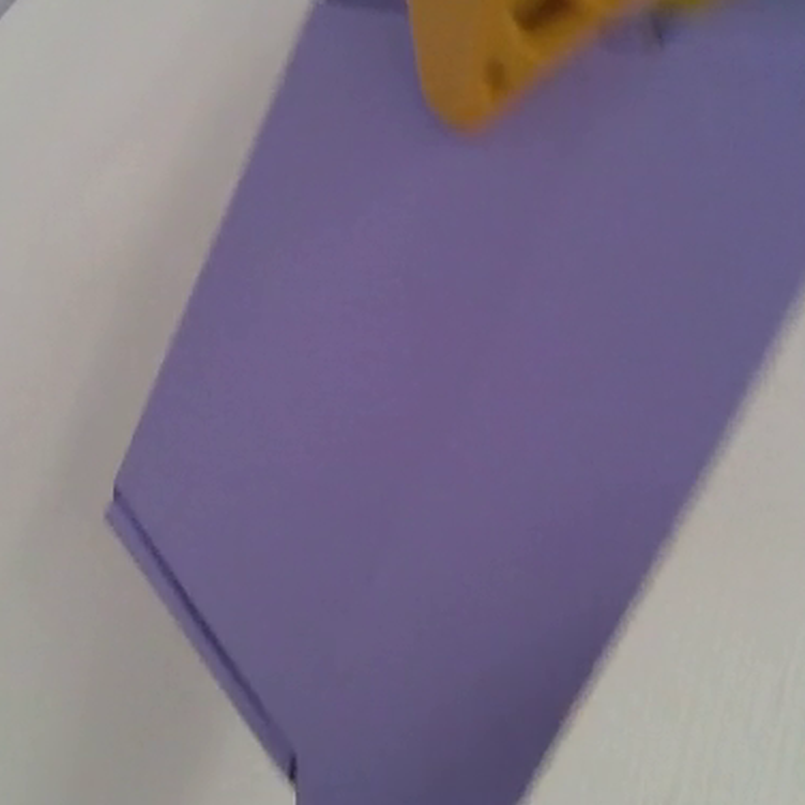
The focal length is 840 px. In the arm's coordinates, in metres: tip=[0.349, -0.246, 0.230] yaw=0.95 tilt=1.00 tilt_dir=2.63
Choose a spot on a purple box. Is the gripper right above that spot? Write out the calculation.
Purple box: at (461, 365)
Where the gripper would land: (445, 749)
Offset right in the image ≈ 0.006 m
Offset up in the image ≈ 0.060 m
Image right, in the arm's axes = (cos(yaw), sin(yaw)) = (cos(0.95), sin(0.95)) = (0.582, 0.813)
Image up, in the arm's axes = (-sin(yaw), cos(yaw)) = (-0.813, 0.582)
Move = offset right × image right + offset up × image up = 0.006 × (0.582, 0.813) + 0.060 × (-0.813, 0.582) = (-0.045, 0.040) m
Goal = tip + move = (0.349, -0.246) + (-0.045, 0.040) = (0.304, -0.206) m
Length of the move = √((-0.045)² + 0.040²) = 0.060 m
Lined up (within 0.02 m)? 0.060 ≥ 0.02, so no
